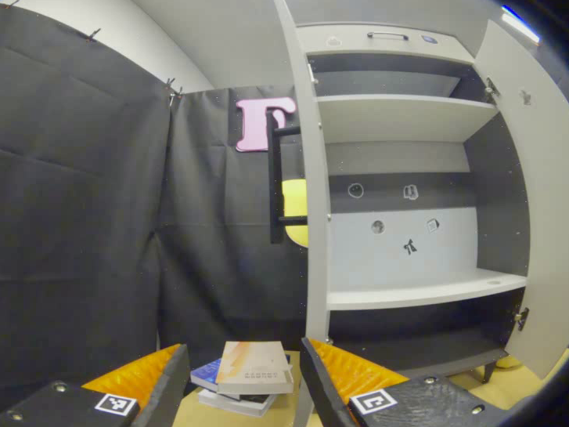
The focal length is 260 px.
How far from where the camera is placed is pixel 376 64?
59.2 cm

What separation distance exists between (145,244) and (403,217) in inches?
40.04

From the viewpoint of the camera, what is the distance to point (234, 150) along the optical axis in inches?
43.18

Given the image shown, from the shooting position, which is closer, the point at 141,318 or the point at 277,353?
the point at 277,353

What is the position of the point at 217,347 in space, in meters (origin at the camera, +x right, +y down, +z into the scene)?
(-0.287, 0.716, 0.990)

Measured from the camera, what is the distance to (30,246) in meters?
0.449

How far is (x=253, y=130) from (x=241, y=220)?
0.494 meters

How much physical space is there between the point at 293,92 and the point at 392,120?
2.577 ft

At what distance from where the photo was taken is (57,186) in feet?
1.875

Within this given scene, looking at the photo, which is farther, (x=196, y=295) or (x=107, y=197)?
(x=196, y=295)

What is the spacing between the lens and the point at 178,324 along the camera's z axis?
98.1 cm

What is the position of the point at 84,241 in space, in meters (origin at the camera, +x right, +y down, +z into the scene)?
(-0.686, 0.110, 0.664)

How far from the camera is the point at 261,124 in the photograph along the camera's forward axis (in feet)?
3.739

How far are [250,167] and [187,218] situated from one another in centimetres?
37.8

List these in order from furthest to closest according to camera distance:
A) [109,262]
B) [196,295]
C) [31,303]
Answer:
[196,295]
[109,262]
[31,303]

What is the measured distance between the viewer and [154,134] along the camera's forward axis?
1.075 m

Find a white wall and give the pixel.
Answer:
[111, 19]

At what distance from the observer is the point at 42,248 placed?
493 millimetres
